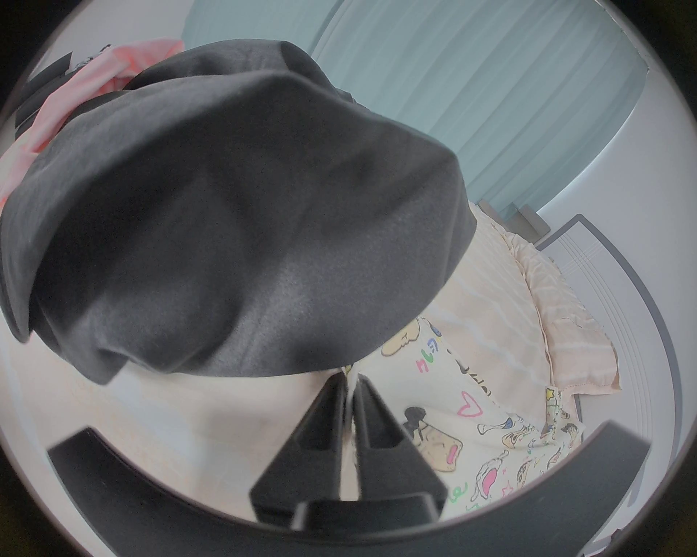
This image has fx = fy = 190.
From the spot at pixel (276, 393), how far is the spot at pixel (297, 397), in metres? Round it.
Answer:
I get 0.01 m.
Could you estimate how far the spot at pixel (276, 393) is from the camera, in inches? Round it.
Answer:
Close to 3 in.
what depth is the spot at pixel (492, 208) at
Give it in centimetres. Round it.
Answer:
I'd say 109 cm.
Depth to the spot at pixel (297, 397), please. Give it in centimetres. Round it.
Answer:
Estimated at 8 cm.
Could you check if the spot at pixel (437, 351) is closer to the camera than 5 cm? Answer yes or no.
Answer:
No.
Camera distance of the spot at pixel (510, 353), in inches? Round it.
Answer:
8 in.
